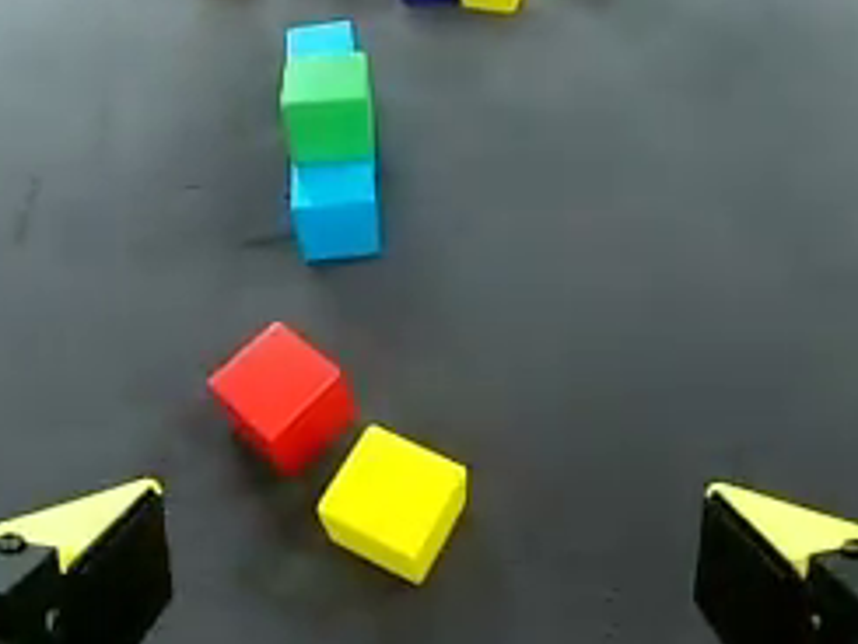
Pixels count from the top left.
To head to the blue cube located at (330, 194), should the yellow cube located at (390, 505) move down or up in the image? up
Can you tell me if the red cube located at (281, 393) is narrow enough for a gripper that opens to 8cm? yes
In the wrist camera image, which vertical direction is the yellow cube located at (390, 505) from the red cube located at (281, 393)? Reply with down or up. down
